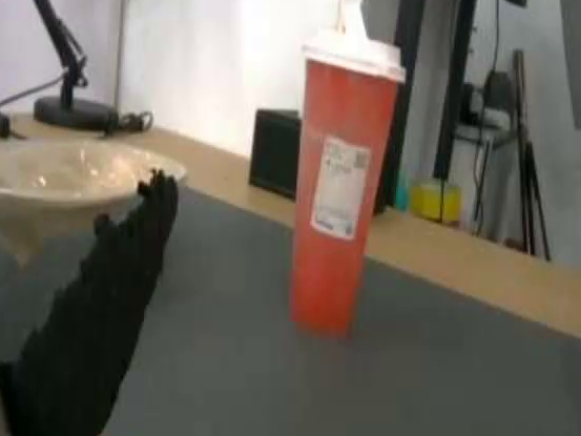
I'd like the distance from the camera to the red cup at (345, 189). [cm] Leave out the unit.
40.7
